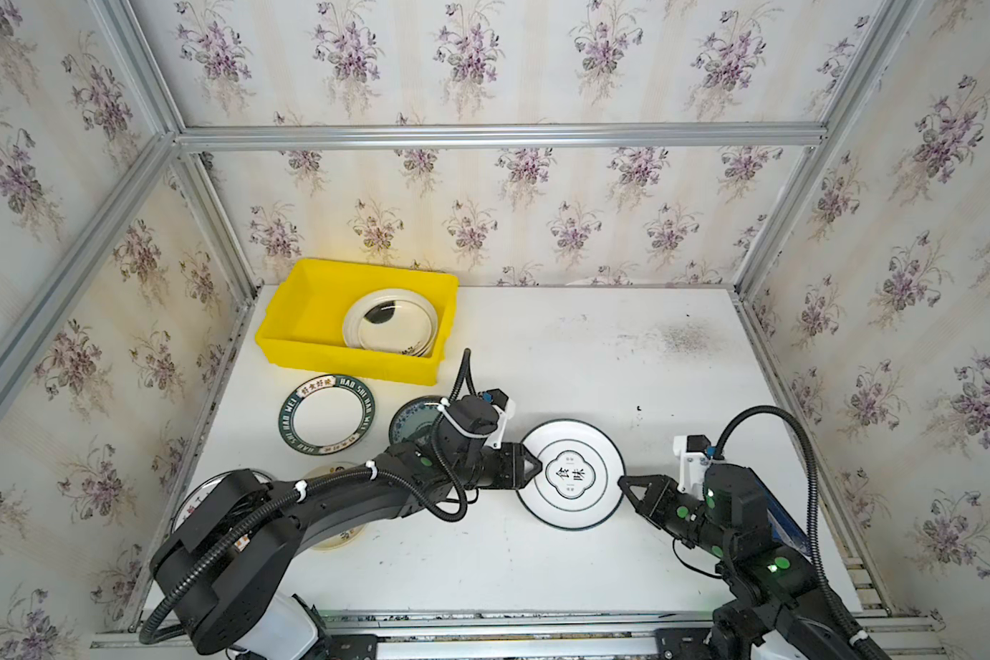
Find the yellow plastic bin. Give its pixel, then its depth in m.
(374, 322), 1.114 m
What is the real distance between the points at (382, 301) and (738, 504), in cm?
79.6
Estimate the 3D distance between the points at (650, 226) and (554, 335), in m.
0.337
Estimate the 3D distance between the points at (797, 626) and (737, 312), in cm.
82.0
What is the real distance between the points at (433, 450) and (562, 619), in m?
0.371
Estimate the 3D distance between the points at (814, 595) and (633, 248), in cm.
82.3
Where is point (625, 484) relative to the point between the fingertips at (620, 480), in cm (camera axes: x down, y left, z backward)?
0.2, -0.4, 1.3
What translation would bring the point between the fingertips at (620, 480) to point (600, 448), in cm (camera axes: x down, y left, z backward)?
-4.3, 2.4, -3.5
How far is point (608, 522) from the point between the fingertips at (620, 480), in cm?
7.1
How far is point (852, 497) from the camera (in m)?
0.952
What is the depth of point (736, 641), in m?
0.659
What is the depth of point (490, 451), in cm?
75.1
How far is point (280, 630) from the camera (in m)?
0.560
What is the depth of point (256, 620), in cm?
47.1
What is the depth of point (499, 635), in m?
0.774
